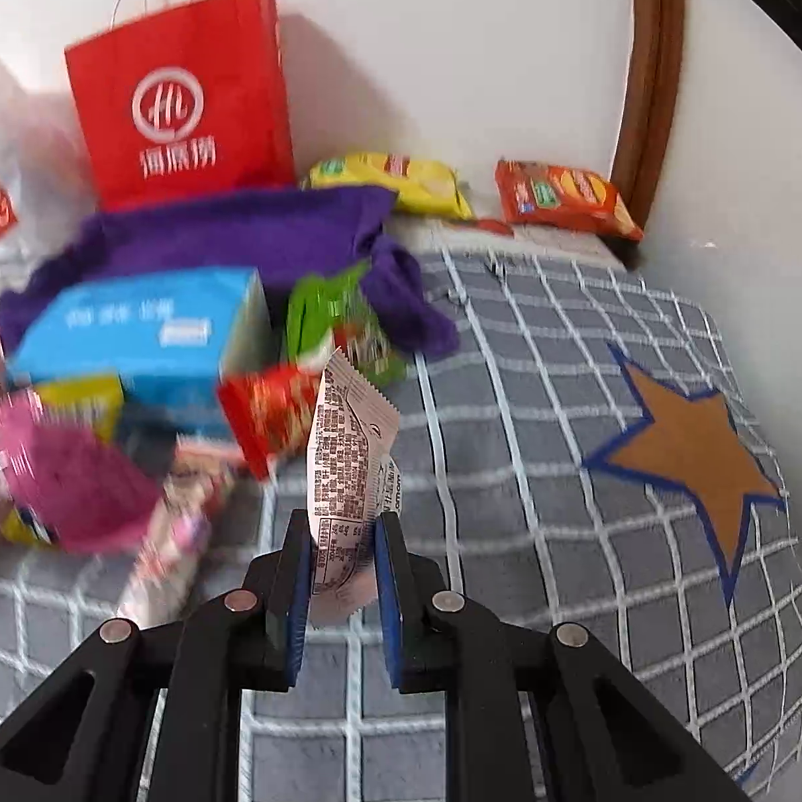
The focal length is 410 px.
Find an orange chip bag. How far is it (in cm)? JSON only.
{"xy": [561, 197], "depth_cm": 38.8}
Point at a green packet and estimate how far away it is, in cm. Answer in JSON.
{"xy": [330, 314], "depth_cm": 19.5}
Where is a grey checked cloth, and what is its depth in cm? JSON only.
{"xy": [311, 747], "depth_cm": 12.1}
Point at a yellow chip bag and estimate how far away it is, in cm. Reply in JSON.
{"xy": [426, 185], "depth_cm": 38.8}
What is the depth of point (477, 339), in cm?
25.5
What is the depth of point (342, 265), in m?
0.307
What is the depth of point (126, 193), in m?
0.379
